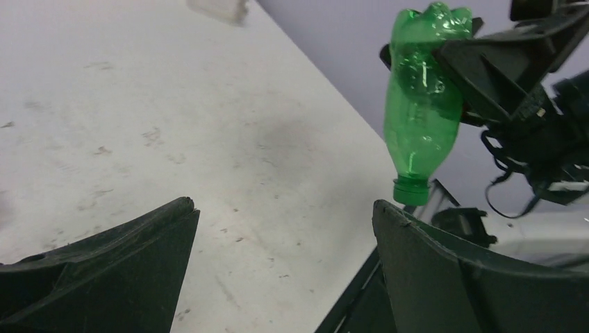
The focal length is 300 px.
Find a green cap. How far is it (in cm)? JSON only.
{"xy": [412, 189], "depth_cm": 25.7}
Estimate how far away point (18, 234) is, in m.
0.29
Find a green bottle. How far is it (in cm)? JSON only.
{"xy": [424, 97], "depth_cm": 23.0}
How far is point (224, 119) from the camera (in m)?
0.52
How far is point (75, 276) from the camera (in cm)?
6.8
